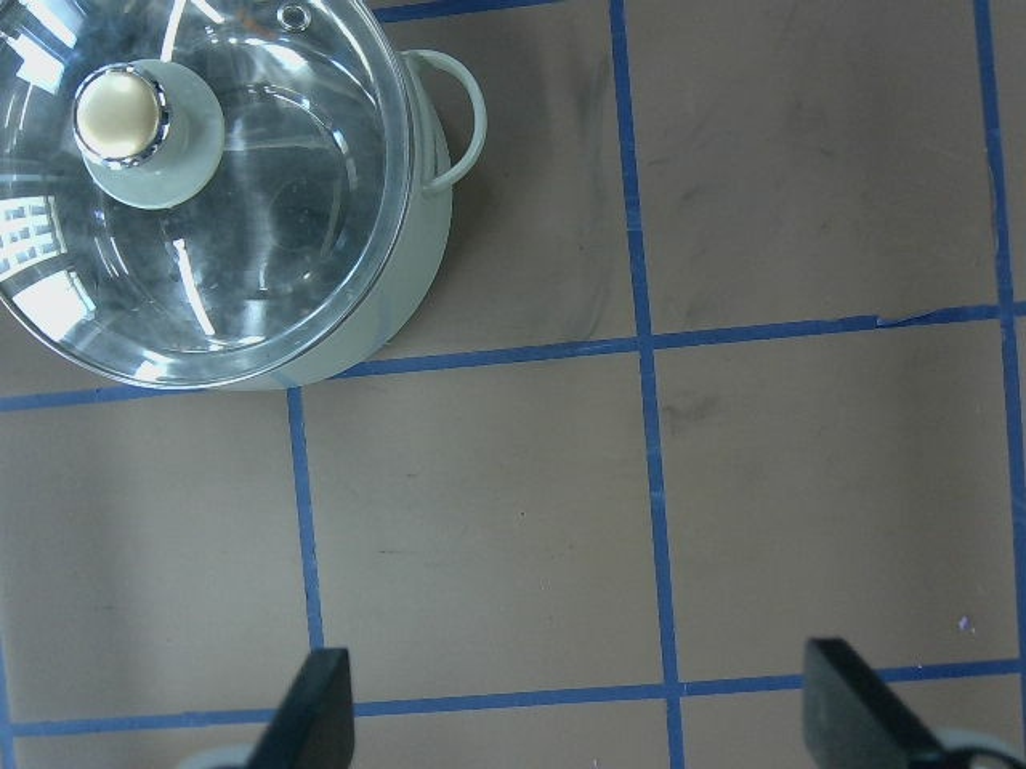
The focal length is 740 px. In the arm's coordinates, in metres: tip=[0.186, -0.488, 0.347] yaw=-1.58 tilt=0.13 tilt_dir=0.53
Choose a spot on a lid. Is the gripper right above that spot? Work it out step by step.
Lid: at (209, 159)
Where the gripper would land: (570, 476)
Offset right in the image ≈ -0.164 m
Offset up in the image ≈ 0.169 m
Image right, in the arm's axes = (cos(yaw), sin(yaw)) = (cos(-1.58), sin(-1.58)) = (-0.009, -1.000)
Image up, in the arm's axes = (-sin(yaw), cos(yaw)) = (1.000, -0.009)
Move = offset right × image right + offset up × image up = -0.164 × (-0.009, -1.000) + 0.169 × (1.000, -0.009) = (0.170, 0.162) m
Target = tip + move = (0.186, -0.488) + (0.170, 0.162) = (0.356, -0.326) m
Length of the move = √(0.170² + 0.162²) = 0.235 m
Lined up (within 0.02 m)? 0.235 ≥ 0.02, so no
